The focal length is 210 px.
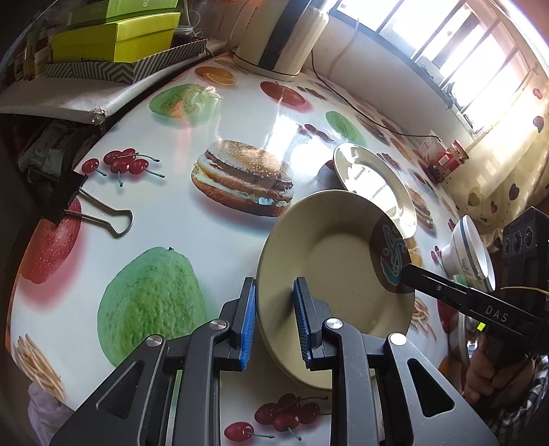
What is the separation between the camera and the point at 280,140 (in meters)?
0.232

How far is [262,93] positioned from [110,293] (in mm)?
325

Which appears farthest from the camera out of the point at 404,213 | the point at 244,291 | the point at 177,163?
the point at 404,213

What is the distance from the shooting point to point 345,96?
46.1cm

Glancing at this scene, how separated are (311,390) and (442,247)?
343 millimetres

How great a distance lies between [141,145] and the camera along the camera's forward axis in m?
0.159

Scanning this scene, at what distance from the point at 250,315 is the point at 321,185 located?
0.561ft

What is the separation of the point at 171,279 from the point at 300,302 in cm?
8.4

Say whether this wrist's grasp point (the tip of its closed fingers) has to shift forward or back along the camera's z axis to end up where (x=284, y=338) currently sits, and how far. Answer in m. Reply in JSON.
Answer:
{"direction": "back", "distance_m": 0.021}

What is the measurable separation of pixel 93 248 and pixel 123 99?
217 mm

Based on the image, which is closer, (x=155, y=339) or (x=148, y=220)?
(x=155, y=339)

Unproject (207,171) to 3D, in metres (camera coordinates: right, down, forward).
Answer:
(-0.057, -0.052, 0.174)

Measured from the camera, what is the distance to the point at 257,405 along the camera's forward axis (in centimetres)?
10.3

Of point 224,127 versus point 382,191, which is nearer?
point 224,127

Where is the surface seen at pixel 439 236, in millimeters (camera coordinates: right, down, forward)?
(313, 12, 305)

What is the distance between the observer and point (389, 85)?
46.3 centimetres

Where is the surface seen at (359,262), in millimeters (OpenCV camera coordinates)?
(68, 25, 155)

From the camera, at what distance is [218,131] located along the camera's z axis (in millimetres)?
202

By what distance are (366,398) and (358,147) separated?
29.7cm

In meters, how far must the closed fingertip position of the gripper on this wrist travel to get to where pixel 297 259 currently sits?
0.023

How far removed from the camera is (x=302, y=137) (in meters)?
0.254

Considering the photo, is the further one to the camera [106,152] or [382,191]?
[382,191]

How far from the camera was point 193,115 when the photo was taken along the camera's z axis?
0.201 m

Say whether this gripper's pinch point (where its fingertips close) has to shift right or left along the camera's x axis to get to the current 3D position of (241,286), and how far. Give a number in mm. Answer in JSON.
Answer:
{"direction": "left", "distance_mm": 21}

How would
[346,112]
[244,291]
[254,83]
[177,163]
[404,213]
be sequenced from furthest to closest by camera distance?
[346,112], [254,83], [404,213], [177,163], [244,291]

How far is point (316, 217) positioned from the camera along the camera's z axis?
14.5cm

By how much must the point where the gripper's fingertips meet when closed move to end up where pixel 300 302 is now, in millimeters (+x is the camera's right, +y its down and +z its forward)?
(13, -1, -35)
